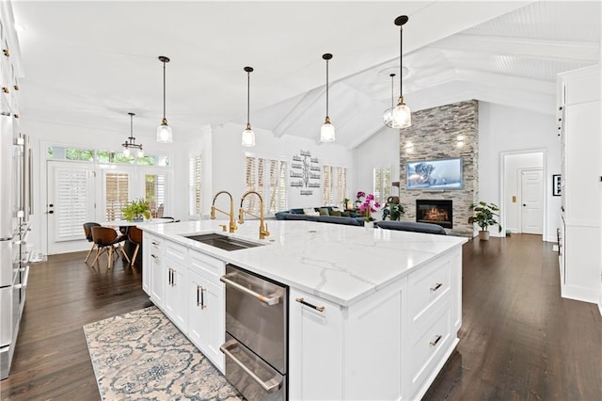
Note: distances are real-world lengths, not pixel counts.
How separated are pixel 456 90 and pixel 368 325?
8.28m

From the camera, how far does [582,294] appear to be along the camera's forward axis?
324 centimetres

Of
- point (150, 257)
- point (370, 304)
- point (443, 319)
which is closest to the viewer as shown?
point (370, 304)

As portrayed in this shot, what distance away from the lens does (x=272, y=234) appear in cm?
268

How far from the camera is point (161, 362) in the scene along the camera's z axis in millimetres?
2152

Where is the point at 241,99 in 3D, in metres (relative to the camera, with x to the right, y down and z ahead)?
(-1.03, -1.75, 4.81)

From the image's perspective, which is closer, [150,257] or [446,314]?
[446,314]

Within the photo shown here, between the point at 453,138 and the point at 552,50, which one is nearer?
the point at 552,50

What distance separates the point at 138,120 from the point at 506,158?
10042 millimetres

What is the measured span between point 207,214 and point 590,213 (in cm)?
655

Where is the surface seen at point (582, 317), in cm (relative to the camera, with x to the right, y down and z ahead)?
(286, 119, 283)

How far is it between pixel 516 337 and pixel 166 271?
326 centimetres

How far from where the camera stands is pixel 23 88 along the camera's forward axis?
4117 millimetres

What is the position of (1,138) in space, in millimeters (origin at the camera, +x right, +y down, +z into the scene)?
(-2157, -444, 2004)

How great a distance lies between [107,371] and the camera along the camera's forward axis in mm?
2051

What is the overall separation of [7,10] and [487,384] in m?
4.63

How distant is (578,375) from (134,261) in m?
5.97

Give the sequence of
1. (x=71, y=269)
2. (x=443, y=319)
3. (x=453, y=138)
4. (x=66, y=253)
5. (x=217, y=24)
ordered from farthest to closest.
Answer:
(x=453, y=138)
(x=66, y=253)
(x=71, y=269)
(x=217, y=24)
(x=443, y=319)

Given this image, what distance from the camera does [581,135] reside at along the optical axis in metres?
3.17

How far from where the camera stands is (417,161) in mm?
8664

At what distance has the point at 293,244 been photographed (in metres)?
2.20

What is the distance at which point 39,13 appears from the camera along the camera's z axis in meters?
2.42

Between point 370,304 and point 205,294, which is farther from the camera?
point 205,294
